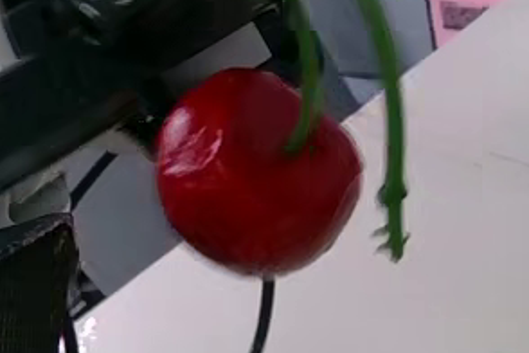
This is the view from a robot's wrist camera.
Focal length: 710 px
The physical width of the red cherry comes out to 26 mm.
